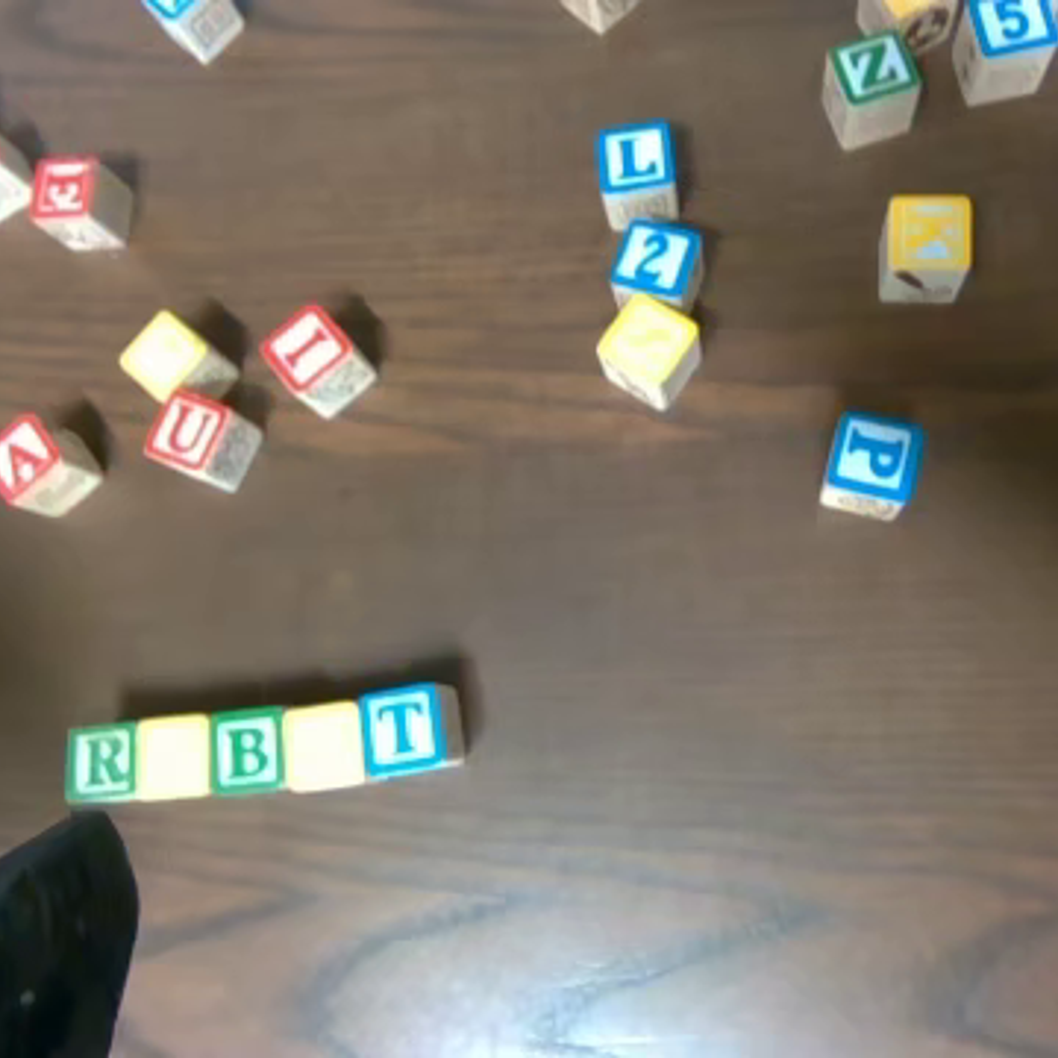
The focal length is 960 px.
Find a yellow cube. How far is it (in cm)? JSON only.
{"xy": [648, 348], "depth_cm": 37.0}
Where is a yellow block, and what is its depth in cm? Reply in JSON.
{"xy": [171, 739], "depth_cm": 36.4}
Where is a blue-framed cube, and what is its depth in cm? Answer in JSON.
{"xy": [871, 480], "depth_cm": 34.5}
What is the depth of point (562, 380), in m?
0.404
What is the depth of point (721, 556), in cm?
37.8
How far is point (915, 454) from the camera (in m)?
0.344
